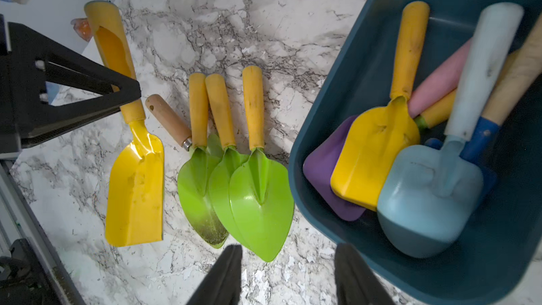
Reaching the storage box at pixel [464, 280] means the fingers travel 0.13 m to the right, 0.07 m down and 0.04 m forward.
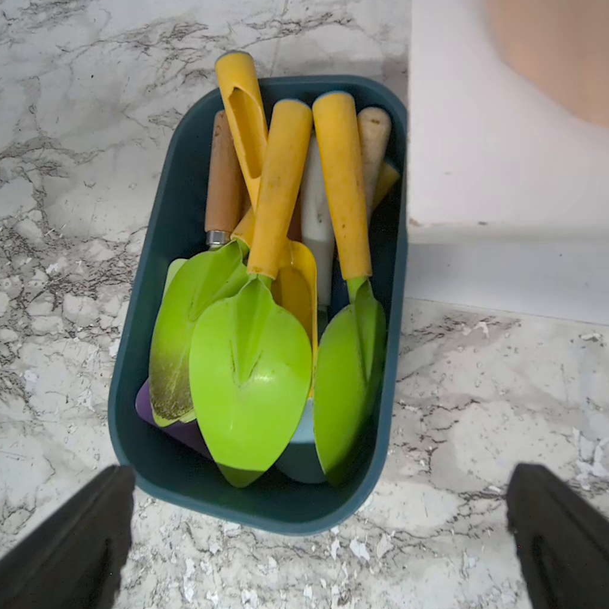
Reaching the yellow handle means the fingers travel 0.02 m to the left, 0.02 m up and 0.16 m forward.
